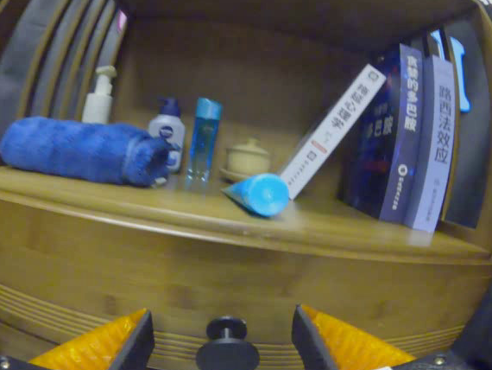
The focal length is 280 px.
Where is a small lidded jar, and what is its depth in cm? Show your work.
Pixel: (248, 156)
Endpoints: (224, 165), (268, 152)
Size in pixels = sqrt((268 - 224)^2 + (165 - 152)^2) = 46 px
Physical size ≈ 6.9 cm
Depth = focal length * physical size / size in pixels = 280 * 6.9 / 46 = 42.0 cm
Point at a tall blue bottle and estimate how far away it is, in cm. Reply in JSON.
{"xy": [204, 137], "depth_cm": 41.9}
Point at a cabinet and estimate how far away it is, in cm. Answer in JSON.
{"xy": [12, 265], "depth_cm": 15.8}
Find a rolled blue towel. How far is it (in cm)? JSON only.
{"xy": [81, 149], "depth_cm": 22.1}
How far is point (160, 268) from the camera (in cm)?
16.3
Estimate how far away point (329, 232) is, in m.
0.194
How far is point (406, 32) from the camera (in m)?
0.317
